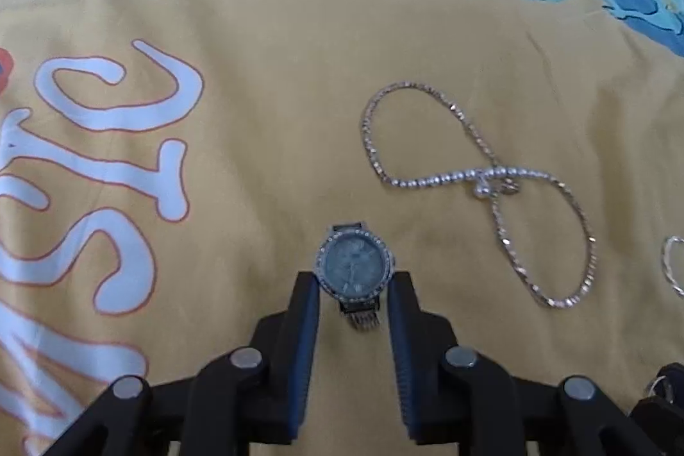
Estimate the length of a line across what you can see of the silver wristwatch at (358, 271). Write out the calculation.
Actual size ≈ 2.3 cm
Opposite edges: (330, 295), (387, 248)
Size in pixels = sqrt((387 - 330)^2 + (295 - 248)^2) = 74 px
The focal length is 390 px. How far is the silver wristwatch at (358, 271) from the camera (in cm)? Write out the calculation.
Distance from the camera = focal length * actual size / size in pixels = 390 * 2.3 / 74 = 12.1 cm
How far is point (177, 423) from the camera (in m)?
0.064
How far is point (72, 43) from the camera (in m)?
0.186
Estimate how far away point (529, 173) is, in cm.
18.4
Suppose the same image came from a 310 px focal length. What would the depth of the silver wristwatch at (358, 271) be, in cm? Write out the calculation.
Distance from the camera = focal length * actual size / size in pixels = 310 * 2.3 / 74 = 9.6 cm
